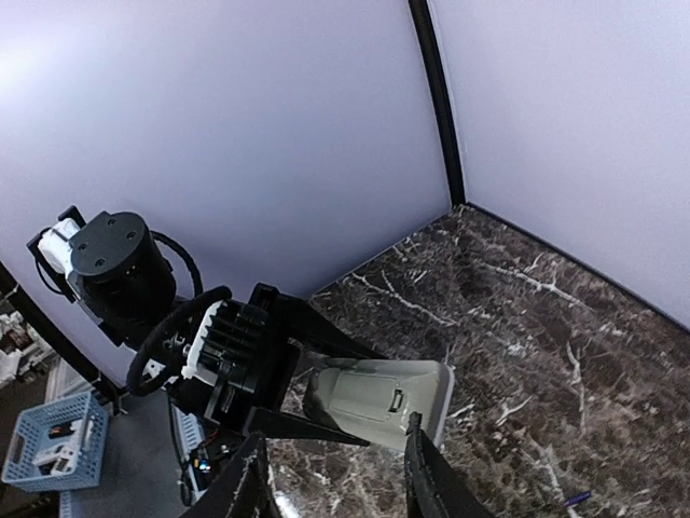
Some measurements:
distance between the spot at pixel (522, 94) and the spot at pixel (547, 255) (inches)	13.1
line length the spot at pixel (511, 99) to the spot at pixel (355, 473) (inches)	28.5
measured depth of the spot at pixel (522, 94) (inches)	23.5
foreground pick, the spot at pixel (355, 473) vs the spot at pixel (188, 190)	spot at pixel (355, 473)
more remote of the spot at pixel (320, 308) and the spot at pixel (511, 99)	spot at pixel (320, 308)
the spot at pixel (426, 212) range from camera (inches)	37.2
